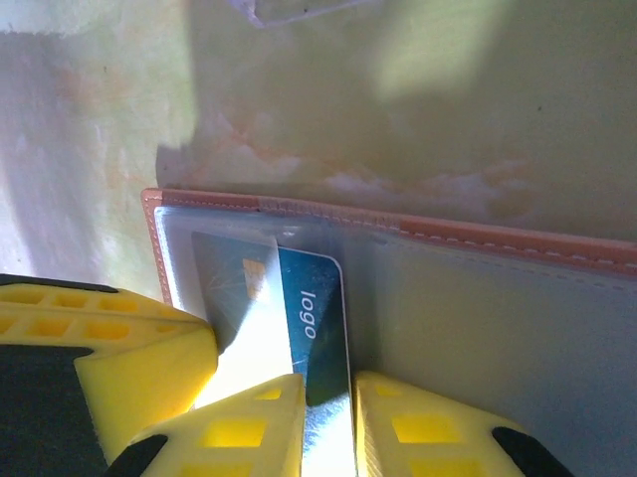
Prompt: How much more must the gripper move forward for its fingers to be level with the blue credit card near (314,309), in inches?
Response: The blue credit card near (314,309): 0.4 in.

